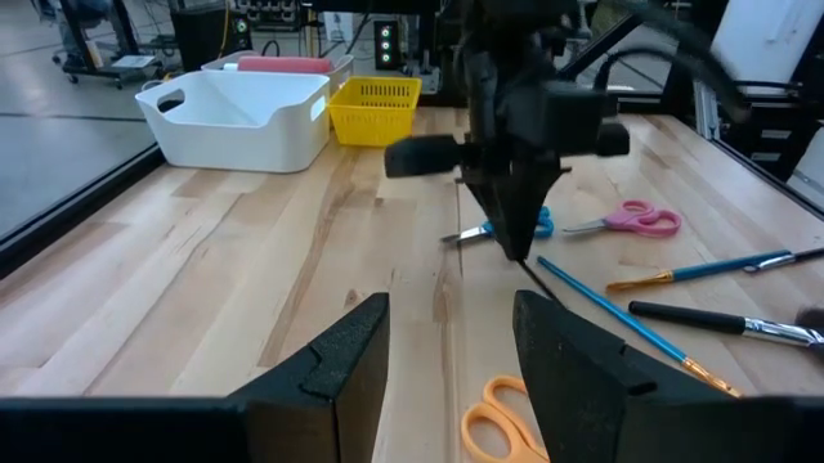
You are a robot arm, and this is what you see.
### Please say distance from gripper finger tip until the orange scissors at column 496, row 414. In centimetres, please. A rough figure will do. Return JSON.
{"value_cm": 15}

